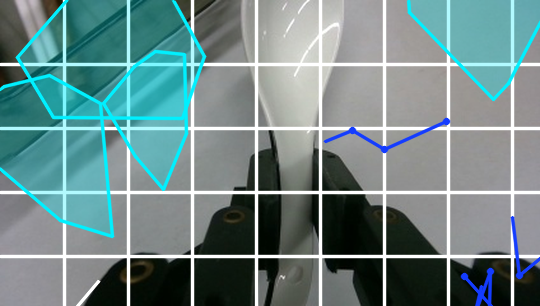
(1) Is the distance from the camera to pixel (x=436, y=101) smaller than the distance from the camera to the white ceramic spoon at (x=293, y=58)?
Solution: no
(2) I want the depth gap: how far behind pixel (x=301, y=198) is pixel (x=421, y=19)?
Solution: 6.4 cm
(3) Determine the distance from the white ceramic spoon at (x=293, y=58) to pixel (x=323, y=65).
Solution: 1.0 cm
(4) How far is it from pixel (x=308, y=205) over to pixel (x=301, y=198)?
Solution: 0.3 cm
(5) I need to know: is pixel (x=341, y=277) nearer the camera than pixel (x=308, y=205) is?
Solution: no
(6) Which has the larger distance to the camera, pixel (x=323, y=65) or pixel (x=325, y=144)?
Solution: pixel (x=325, y=144)
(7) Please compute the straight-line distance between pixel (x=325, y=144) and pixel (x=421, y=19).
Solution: 8.9 cm
